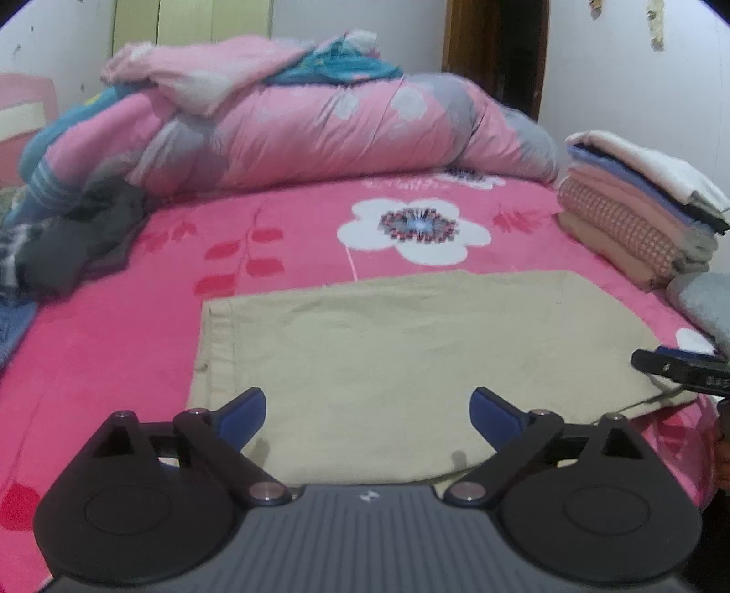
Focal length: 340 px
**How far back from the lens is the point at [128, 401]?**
8.2in

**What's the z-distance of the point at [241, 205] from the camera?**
21.7in

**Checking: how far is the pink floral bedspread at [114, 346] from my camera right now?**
10.1in

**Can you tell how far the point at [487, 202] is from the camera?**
26.1in

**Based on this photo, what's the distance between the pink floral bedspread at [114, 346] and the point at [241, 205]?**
14.6in

